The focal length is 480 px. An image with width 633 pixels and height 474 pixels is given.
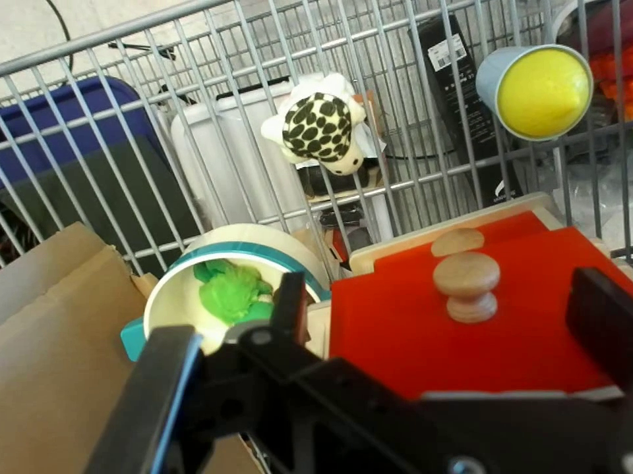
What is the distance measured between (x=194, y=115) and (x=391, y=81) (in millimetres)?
360

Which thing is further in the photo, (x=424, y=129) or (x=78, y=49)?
(x=424, y=129)

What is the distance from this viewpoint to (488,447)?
0.08m

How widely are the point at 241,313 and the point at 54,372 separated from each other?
0.12 meters

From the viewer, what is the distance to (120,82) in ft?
2.28

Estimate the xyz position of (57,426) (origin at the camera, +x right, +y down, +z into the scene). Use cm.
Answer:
(-16.1, 11.9, 31.4)

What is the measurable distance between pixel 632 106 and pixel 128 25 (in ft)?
2.15

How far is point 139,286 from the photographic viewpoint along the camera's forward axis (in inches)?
15.10

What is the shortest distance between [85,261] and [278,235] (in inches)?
5.42

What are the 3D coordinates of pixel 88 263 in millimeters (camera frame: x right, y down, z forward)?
(-161, 18, 356)

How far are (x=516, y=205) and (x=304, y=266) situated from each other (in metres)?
0.15

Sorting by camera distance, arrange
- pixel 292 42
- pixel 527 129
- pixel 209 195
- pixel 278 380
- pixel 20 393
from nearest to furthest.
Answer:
pixel 278 380, pixel 527 129, pixel 20 393, pixel 209 195, pixel 292 42

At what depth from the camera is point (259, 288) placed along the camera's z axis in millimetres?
360

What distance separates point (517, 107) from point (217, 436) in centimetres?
20.9

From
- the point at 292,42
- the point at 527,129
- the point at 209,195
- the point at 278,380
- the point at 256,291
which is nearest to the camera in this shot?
the point at 278,380

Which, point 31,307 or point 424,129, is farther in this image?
point 424,129

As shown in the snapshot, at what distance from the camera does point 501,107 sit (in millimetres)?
246

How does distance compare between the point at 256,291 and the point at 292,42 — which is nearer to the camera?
the point at 256,291

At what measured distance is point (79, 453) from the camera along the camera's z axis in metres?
0.32

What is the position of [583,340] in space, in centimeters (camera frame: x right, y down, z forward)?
(8.5, 3.3, 14.8)

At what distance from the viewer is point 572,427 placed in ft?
0.28

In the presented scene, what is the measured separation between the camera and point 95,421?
33.4 centimetres

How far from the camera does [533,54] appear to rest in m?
0.23
